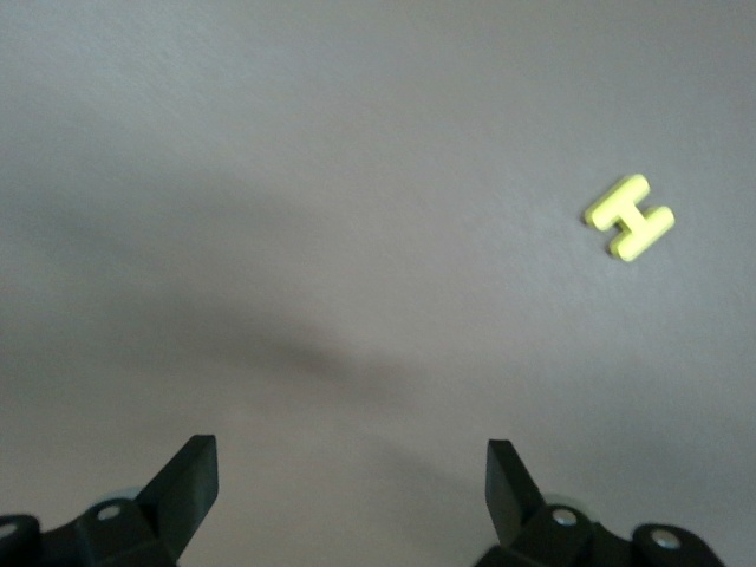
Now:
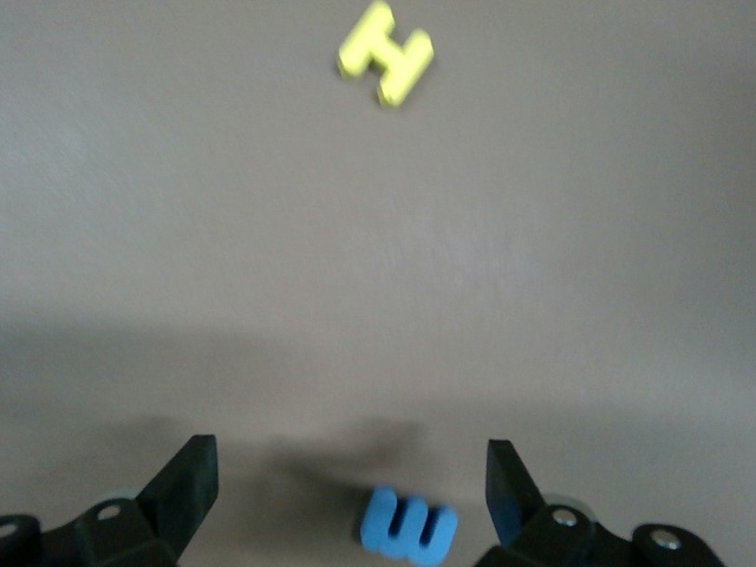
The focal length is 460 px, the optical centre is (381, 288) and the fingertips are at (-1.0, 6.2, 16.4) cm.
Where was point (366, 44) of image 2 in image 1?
[615, 209]
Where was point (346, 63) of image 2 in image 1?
[596, 223]
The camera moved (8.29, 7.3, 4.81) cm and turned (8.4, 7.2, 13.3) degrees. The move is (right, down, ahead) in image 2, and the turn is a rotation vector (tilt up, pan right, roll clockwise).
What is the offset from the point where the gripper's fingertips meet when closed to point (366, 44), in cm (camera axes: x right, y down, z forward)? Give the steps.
Match in image 1: (615, 209)
Lens distortion: small
Without the rotation = (615, 209) rotated by (-8.4, -7.2, -13.3) degrees = (528, 237)
Parallax in y = 237 - 44 = 193 px
Pixels from centre = 237 - 288 = -51 px
Depth = (focal length * move down - pixels from centre * move ahead) / parallax = (460 * 7.3 - (-51) * 4.81) / 193 = (3358 - (-245.31)) / 193 = 3603.31 / 193 = 18.7 cm
Right of the camera = (x - centre x) * depth / focal length = (366 - 381) * 18.7 / 460 = -0.6 cm
Down from the camera = (y - centre y) * depth / focal length = (44 - 288) * 18.7 / 460 = -9.9 cm
From the fingertips = (right, down, depth) - fingertips = (-0.6, -9.9, 18.7) - (-1.0, 6.2, 16.4) = (0.4, -16.1, 2.3) cm
Between the fingers? no
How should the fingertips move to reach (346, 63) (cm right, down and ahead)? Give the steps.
Match in image 1: (596, 223)
Lens distortion: small
Without the rotation = (596, 223) rotated by (-8.4, -7.2, -13.3) degrees = (515, 254)
Parallax in y = 254 - 63 = 191 px
Pixels from centre = 254 - 288 = -34 px
Depth = (focal length * move down - pixels from centre * move ahead) / parallax = (460 * 7.3 - (-34) * 4.81) / 191 = (3358 - (-163.54)) / 191 = 3521.54 / 191 = 18.4 cm
Right of the camera = (x - centre x) * depth / focal length = (346 - 381) * 18.4 / 460 = -1.4 cm
Down from the camera = (y - centre y) * depth / focal length = (63 - 288) * 18.4 / 460 = -9.0 cm
From the fingertips = (right, down, depth) - fingertips = (-1.4, -9.0, 18.4) - (-1.0, 6.2, 16.4) = (-0.4, -15.2, 2.0) cm
Between the fingers? no
